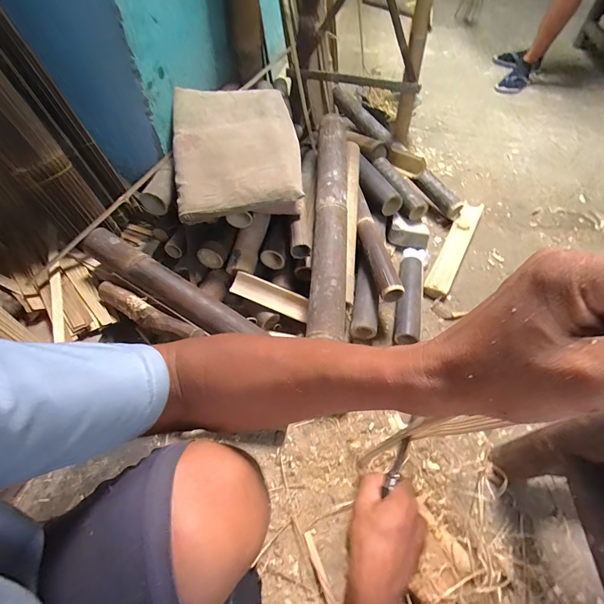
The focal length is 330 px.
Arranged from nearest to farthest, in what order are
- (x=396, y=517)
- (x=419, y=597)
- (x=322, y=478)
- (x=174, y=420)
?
(x=174, y=420) → (x=396, y=517) → (x=419, y=597) → (x=322, y=478)

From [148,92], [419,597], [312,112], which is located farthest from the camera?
[312,112]

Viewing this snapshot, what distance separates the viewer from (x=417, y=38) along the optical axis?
971 mm

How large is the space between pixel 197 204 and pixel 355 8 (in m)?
1.996

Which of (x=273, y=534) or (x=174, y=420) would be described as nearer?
(x=174, y=420)

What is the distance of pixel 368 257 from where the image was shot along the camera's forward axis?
867 mm

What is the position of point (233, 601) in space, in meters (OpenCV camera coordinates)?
(-0.109, 0.476, 0.530)

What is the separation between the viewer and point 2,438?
186mm

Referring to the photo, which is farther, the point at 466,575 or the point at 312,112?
the point at 312,112

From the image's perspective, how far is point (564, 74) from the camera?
5.865 feet

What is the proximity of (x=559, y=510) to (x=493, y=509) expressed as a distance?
129mm

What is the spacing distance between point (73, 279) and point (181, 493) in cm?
77.8

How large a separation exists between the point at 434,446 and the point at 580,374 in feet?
2.164

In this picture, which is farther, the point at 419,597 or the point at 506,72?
the point at 506,72

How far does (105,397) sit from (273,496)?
523mm

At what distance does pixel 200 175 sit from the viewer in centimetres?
76.0

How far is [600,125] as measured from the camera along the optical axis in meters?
1.486

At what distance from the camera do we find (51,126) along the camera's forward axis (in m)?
0.794

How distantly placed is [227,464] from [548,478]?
735mm

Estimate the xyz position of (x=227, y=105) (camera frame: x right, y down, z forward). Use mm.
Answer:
(-192, -507, 863)

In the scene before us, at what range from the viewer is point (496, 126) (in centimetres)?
146.9

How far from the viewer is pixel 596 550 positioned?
0.430m

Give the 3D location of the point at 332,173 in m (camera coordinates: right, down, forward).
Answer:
(0.081, -0.339, 0.877)
